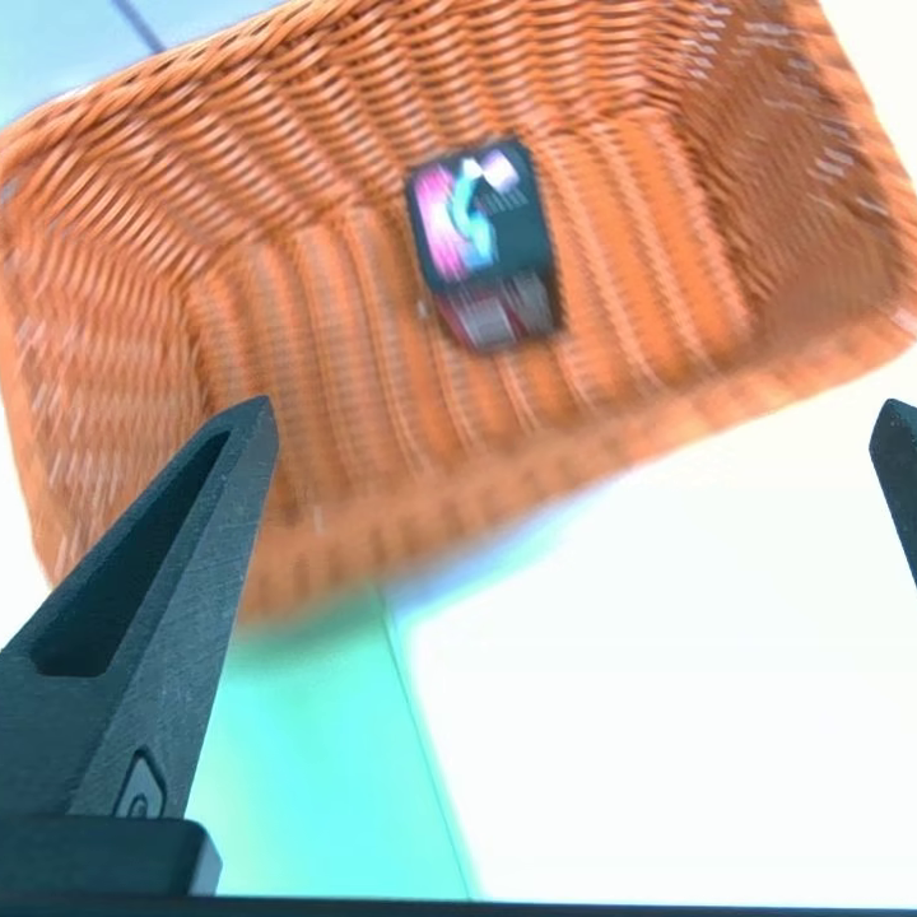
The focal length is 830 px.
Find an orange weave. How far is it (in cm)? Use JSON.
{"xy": [190, 220], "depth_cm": 35.6}
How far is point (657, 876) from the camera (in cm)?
30.1
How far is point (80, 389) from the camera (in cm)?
30.2
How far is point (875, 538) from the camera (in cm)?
31.6
